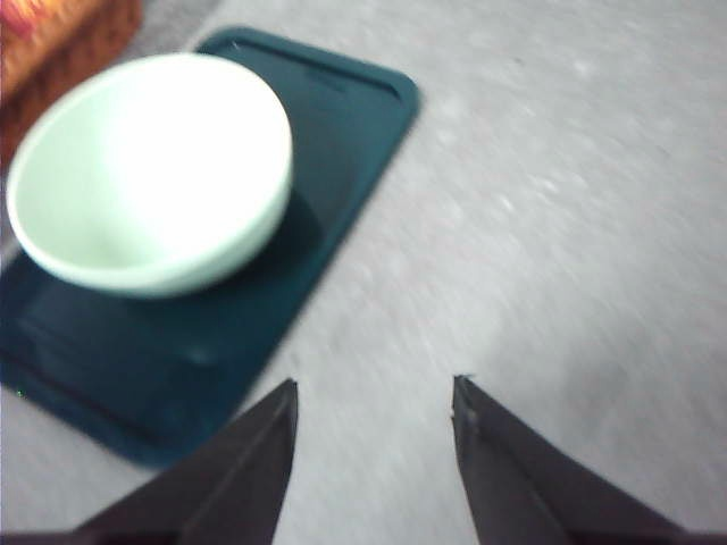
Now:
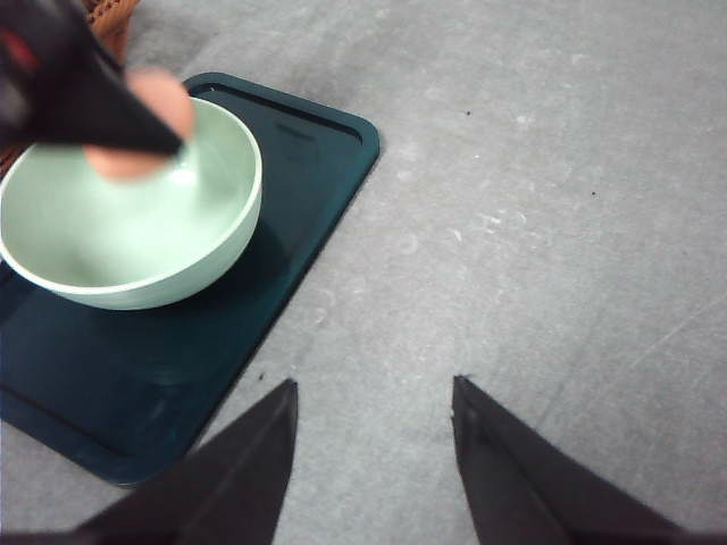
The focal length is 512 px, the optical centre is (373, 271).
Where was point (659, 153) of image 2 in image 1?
out of view
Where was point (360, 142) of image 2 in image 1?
[397, 100]
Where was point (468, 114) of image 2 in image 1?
[518, 61]
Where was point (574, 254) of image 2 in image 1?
[639, 222]
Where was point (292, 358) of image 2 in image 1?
[327, 339]
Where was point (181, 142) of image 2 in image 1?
moved
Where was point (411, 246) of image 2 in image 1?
[455, 216]
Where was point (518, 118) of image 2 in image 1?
[576, 65]
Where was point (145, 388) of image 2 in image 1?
[178, 372]
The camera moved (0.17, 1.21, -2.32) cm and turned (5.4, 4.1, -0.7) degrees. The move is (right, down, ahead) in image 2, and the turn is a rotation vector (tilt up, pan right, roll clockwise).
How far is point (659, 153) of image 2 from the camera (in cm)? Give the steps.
Same point in image 1: out of view, so can't triangulate
Depth ≈ 35.4 cm
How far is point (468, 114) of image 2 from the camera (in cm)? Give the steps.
Same point in image 1: (518, 61)
Lens distortion: small
Corrected for the turn = (518, 61) rotated by (-5.4, -4.1, 0.7) degrees = (477, 120)
Shift in x = 477 - 468 = 9 px, too small to triangulate
Depth ≈ 37.9 cm
